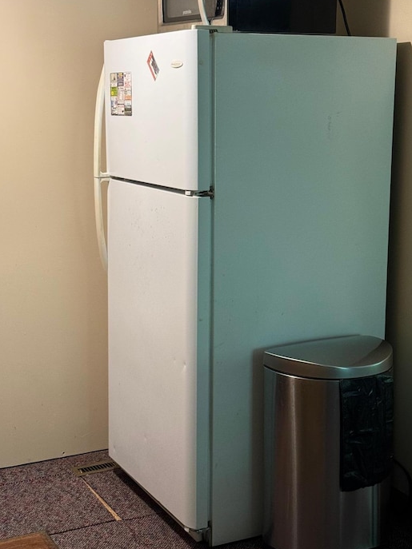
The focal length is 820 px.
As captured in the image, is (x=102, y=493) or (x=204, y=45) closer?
(x=204, y=45)

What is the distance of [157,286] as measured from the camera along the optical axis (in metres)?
2.89

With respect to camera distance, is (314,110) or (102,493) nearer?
(314,110)

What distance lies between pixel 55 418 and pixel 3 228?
0.86 m

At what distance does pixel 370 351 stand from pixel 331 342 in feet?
0.51

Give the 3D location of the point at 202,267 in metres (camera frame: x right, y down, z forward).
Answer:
(-0.01, -0.02, 2.66)

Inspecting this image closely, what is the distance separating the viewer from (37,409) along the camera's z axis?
3516 millimetres

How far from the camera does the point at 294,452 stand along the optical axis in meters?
2.66

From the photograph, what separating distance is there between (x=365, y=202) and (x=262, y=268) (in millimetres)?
454

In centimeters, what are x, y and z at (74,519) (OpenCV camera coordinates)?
(-48, 90, 304)

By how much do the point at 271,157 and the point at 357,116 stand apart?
0.36m

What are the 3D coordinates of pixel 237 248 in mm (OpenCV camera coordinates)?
(103, -87, 2689)

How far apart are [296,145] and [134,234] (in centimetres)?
71

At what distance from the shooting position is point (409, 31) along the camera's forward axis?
9.34 ft

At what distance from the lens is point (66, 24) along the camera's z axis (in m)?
3.29

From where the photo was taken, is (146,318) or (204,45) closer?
(204,45)

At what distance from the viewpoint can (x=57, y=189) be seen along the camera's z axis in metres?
3.39

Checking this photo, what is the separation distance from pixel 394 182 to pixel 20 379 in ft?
5.67

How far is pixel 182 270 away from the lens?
2.69m

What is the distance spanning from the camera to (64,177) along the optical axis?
3.39 meters

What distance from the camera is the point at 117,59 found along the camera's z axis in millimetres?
3021
